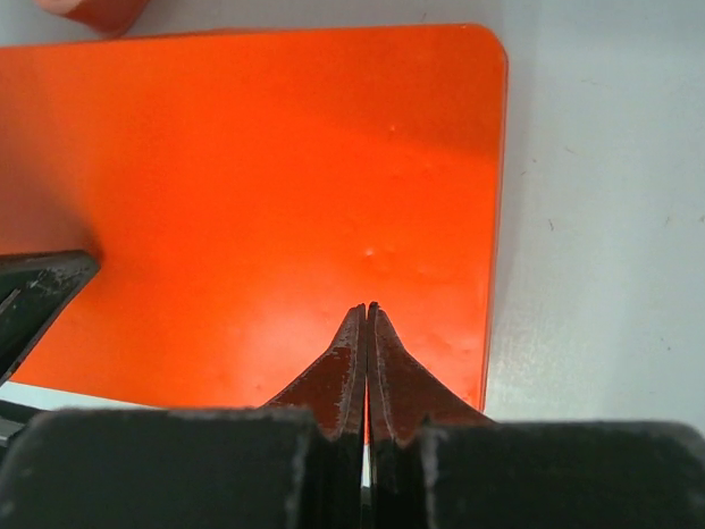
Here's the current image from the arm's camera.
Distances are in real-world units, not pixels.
Euclidean the spot at pixel x=299, y=391–the spot at pixel x=204, y=363	200mm
distance between the lid seen at x=226, y=186 and the spot at pixel x=451, y=269	112mm
true distance the spot at pixel x=638, y=388 to the spot at pixel x=522, y=282	95mm
the lid seen at x=226, y=186 depth value	235mm
the spot at pixel x=179, y=198 to the spot at pixel x=35, y=75 straight line	94mm
estimated depth of the spot at pixel x=35, y=75	246mm
the spot at pixel x=299, y=391 camera distance	87mm
